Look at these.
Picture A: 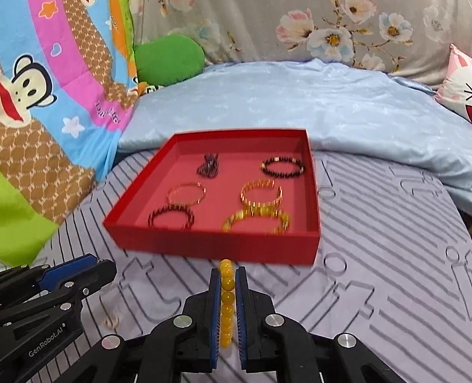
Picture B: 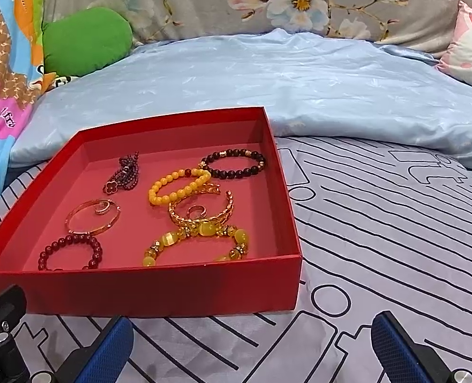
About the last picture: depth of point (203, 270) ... 14.3 cm.
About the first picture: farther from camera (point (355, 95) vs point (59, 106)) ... Point (355, 95).
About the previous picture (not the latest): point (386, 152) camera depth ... 35.6 cm.
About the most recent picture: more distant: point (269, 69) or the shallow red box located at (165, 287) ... Point (269, 69).
